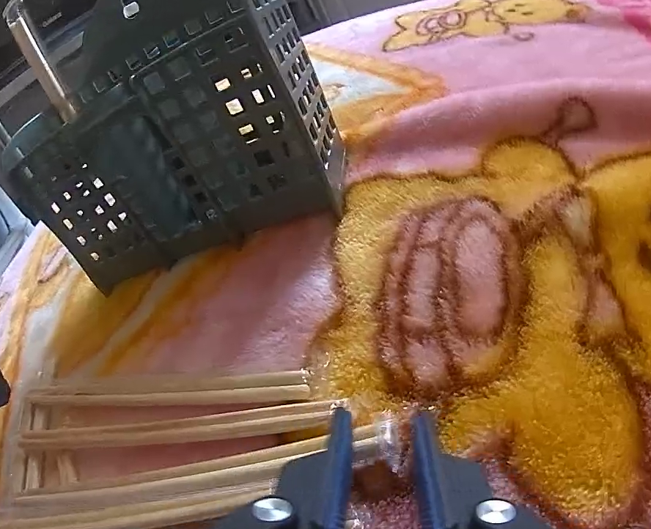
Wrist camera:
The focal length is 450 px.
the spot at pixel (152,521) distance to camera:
12.6 cm
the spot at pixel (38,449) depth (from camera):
19.1 cm
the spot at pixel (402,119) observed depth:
25.1 cm
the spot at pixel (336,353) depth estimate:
15.9 cm
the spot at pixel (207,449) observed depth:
15.2 cm
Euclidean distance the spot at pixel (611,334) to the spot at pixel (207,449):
14.5 cm
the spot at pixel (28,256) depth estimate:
45.2 cm
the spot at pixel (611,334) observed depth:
11.7 cm
